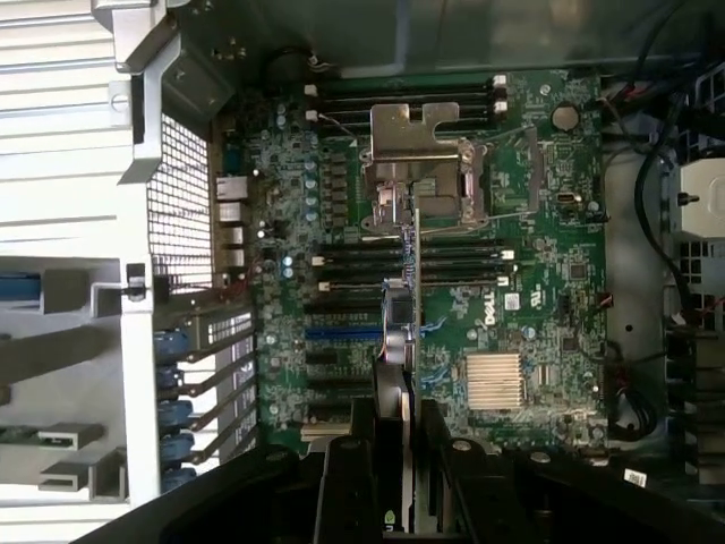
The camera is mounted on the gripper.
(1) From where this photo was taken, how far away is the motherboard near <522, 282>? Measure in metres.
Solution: 0.355
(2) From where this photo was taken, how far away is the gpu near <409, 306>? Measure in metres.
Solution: 0.147
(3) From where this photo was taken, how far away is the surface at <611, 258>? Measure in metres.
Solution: 0.362
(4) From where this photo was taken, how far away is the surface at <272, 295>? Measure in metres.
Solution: 0.369
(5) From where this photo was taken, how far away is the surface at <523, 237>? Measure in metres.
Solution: 0.354
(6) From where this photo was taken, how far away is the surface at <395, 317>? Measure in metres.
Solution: 0.148
